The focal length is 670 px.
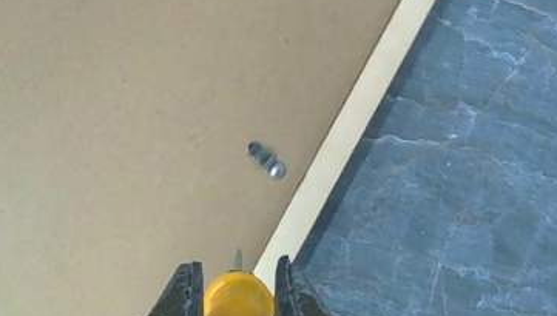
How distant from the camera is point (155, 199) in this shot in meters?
0.331

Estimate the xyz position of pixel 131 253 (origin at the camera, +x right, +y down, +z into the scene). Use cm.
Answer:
(-7.3, 4.8, 32.8)

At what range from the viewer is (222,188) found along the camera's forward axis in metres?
0.334

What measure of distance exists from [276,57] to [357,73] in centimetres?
4.1

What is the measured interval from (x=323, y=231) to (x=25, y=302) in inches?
6.01

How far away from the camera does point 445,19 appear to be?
1.160 feet

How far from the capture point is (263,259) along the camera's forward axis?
0.331 m

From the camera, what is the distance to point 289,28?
0.345 m

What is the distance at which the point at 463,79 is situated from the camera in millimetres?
351

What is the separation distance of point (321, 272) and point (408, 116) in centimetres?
9.1

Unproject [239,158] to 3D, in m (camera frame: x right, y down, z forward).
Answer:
(-0.020, 0.000, 0.336)

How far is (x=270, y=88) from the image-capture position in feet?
1.118

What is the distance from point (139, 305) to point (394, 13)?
197 millimetres

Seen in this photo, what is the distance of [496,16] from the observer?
355mm

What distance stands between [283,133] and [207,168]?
42 mm

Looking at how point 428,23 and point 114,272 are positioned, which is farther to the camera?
point 428,23

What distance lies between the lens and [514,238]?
343mm

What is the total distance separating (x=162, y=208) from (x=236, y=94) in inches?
2.69

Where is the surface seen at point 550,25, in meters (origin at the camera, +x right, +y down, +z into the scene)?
(0.140, -0.068, 0.356)

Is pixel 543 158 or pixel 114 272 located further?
pixel 543 158
